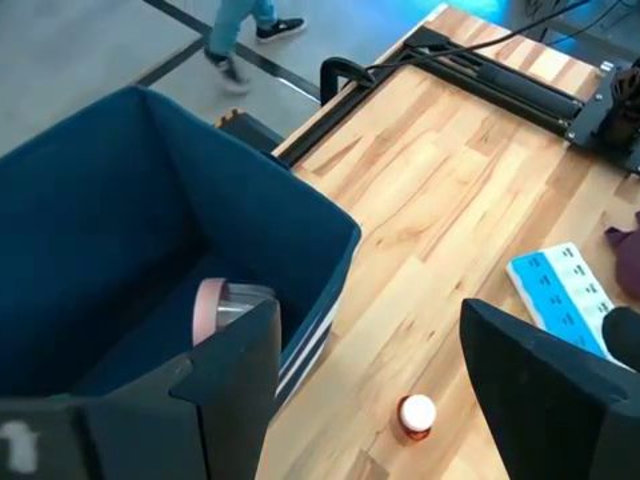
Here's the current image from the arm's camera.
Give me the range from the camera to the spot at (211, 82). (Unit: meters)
2.05m.
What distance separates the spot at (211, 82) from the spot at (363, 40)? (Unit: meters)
0.79m.
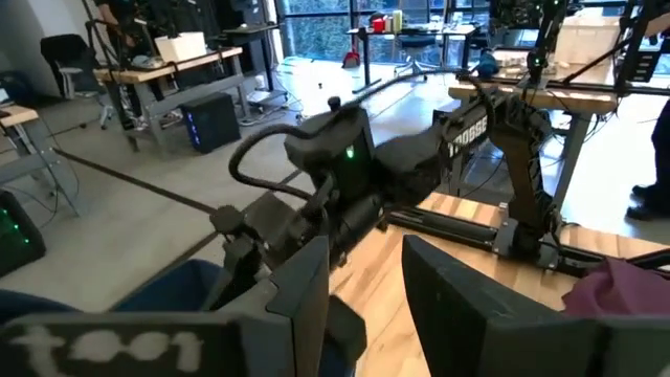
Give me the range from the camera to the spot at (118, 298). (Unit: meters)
1.87m.
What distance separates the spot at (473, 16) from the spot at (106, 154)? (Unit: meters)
4.75m.
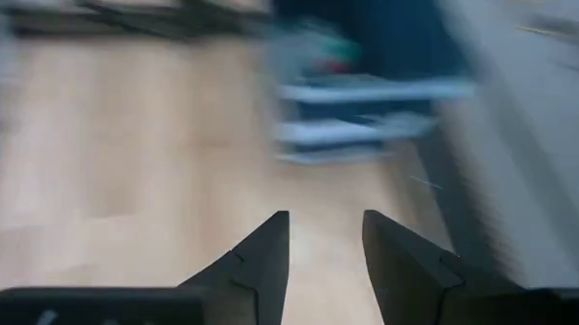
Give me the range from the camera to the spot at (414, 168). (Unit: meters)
0.65m.
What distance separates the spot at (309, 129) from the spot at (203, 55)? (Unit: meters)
0.35m.
